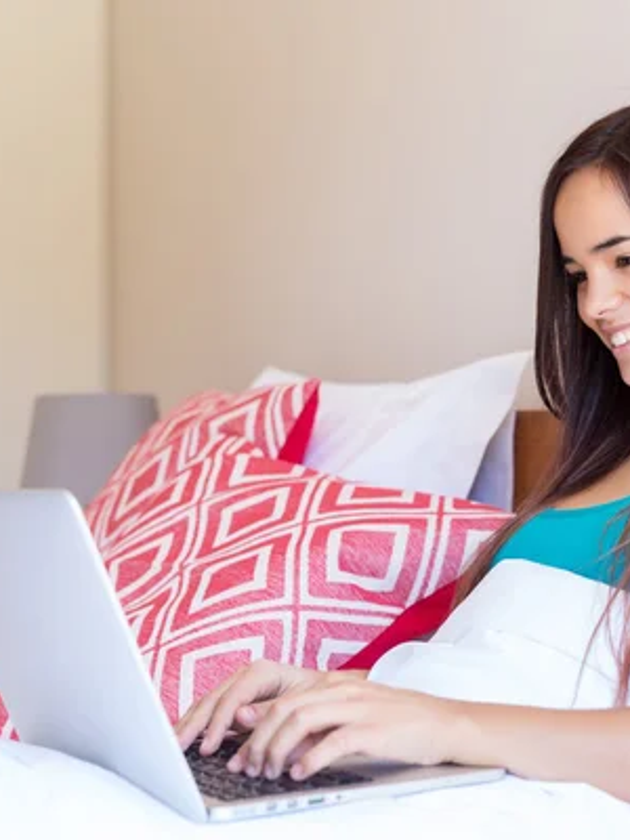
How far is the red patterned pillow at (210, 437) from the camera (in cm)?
218.4
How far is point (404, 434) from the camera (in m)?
2.139
